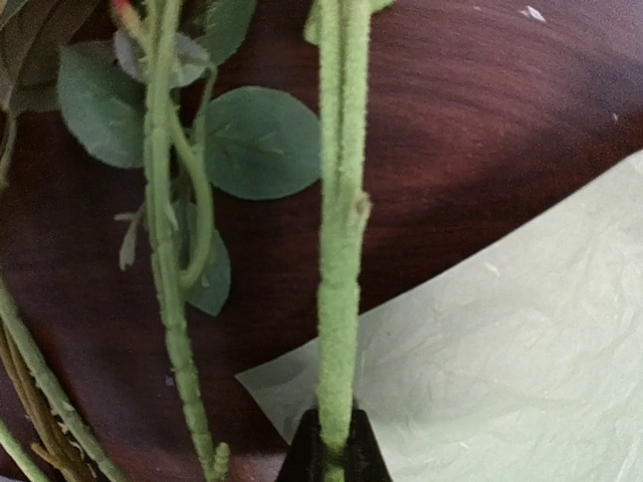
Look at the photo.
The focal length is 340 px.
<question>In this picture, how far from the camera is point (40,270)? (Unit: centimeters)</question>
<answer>8.5 centimeters or so.</answer>
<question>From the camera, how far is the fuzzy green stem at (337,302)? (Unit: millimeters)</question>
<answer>Approximately 67 millimeters.</answer>
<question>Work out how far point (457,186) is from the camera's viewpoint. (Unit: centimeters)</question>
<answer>Point (457,186) sits about 9.6 centimeters away.</answer>
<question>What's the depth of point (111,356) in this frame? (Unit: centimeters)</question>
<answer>It's about 8.9 centimeters away.</answer>
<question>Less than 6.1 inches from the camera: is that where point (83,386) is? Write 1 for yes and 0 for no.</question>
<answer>1</answer>
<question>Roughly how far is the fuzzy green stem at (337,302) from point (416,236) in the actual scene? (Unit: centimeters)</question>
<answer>About 4.0 centimeters apart.</answer>
